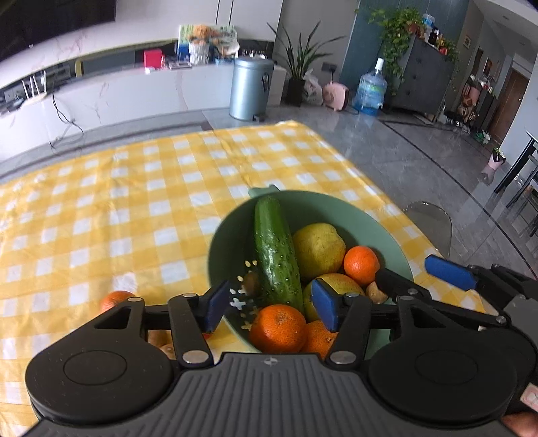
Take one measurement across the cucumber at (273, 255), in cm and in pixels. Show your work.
Physical size ≈ 3.4 cm
Edge pixels: (258, 258), (294, 253)
Size in the image = √((294 − 258)² + (258 − 253)²) = 36 px
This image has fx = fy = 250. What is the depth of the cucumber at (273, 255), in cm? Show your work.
Depth = focal length × physical size ÷ size in the image = 250 × 3.4 ÷ 36 = 23.6 cm
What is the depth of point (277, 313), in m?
0.184
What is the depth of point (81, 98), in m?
1.064
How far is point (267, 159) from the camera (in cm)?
46.7
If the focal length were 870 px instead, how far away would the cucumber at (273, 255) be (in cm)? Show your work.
Depth = focal length × physical size ÷ size in the image = 870 × 3.4 ÷ 36 = 82.2 cm
